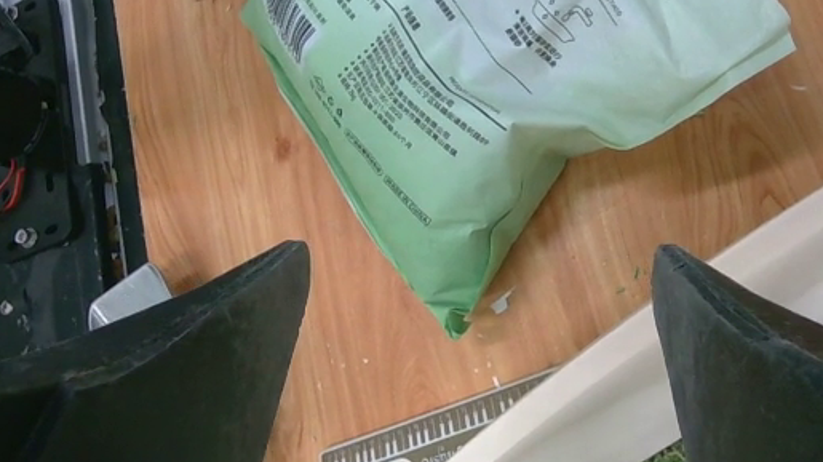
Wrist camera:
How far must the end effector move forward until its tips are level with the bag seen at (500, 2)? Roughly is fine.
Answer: About 6 inches
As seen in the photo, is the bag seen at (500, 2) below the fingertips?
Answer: No
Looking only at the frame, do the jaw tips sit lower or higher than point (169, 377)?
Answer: Higher
